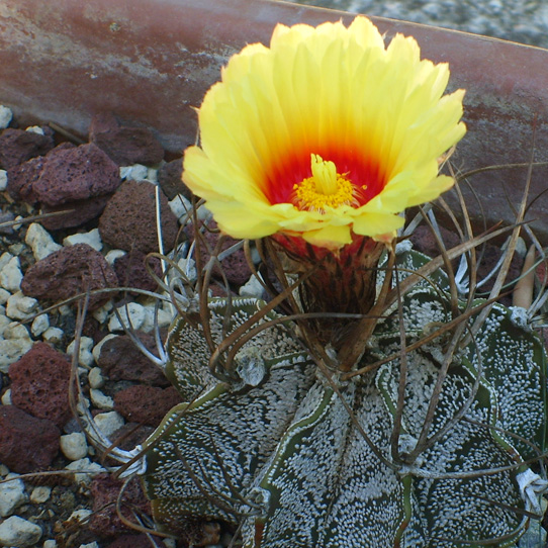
The yellow flower lies at roughly 0.230 m from the camera.
From the lens, point (521, 122) is about 0.318 m away.
Point (437, 462) is at a depth of 0.260 m.
The distance between the lens and point (138, 5) is 0.329 m.
Relative to the camera, point (519, 141) sits at a depth of 0.321 m.
The actual distance between point (521, 122) and the yellow flower at (323, 135) is close to 0.101 m.
